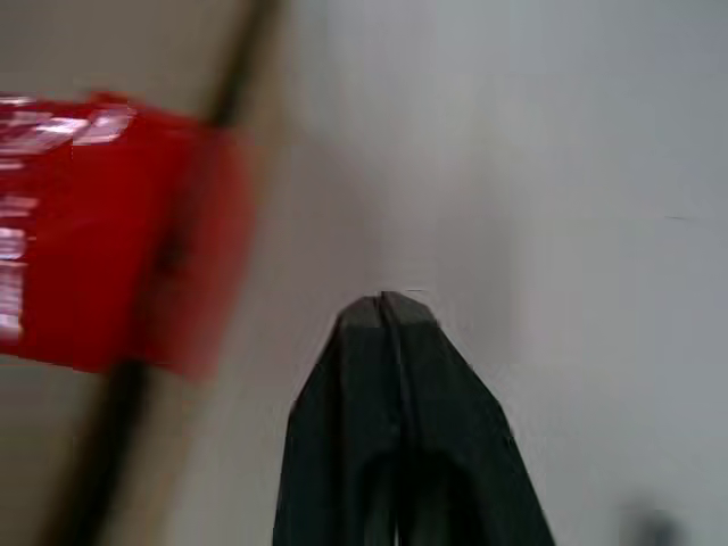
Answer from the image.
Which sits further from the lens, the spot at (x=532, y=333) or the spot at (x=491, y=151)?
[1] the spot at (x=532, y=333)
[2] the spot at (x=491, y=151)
[2] the spot at (x=491, y=151)
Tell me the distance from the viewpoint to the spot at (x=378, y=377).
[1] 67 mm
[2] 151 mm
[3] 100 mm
[1] 67 mm
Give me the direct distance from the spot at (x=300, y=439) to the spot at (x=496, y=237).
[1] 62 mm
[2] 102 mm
[2] 102 mm
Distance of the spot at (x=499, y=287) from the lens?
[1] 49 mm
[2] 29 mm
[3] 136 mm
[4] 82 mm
[3] 136 mm
